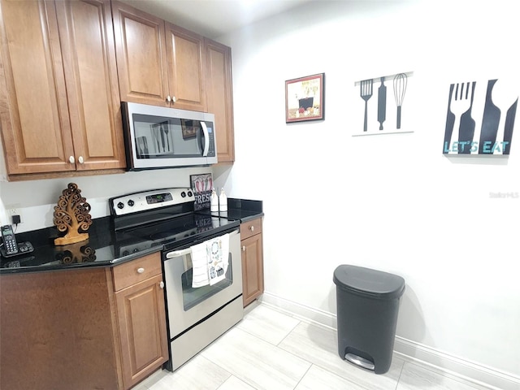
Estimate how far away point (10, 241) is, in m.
1.455
